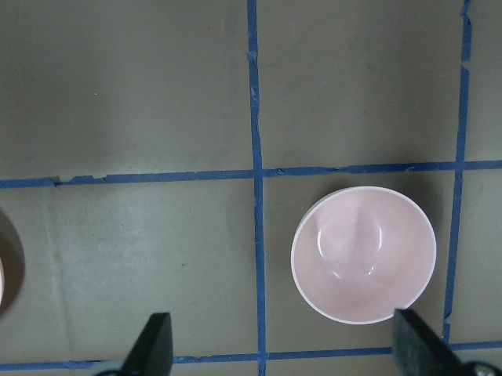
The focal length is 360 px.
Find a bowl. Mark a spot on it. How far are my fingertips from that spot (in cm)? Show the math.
Where the fingertips would meet: at (280, 321), depth ~ 16.0 cm
Bowl: at (363, 251), depth ~ 43.9 cm
Forward = object depth - fingertip depth = 43.9 - 16.0 = 27.9 cm
Right of the fingertips ~ 12.0 cm
Down from the fingertips ~ 1.9 cm
Straight-line distance = sqrt(forward**2 + right**2 + down**2) = sqrt(27.9**2 + 12.0**2 + 1.9**2) = 30.4 cm
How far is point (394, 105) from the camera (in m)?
0.410
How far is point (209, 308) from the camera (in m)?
0.450
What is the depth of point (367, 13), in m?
0.391
